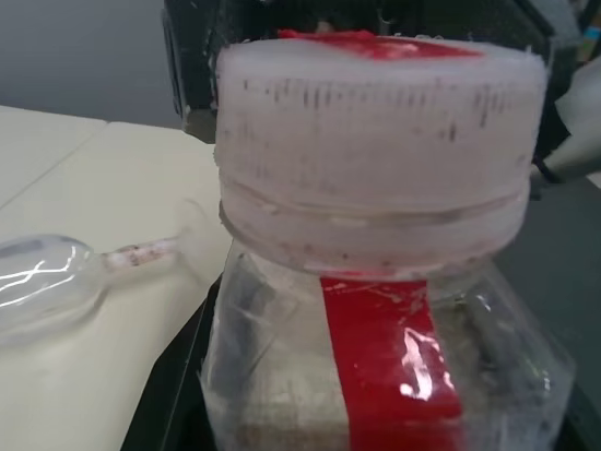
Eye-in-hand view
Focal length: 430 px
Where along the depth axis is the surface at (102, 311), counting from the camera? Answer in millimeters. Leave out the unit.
284
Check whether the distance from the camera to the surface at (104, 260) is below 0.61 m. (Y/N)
Y.
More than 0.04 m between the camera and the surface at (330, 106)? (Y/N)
Y.
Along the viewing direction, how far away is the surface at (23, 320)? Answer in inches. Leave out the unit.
10.6
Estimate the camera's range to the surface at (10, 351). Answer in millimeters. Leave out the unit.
254
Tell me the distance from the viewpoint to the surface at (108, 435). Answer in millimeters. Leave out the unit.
219
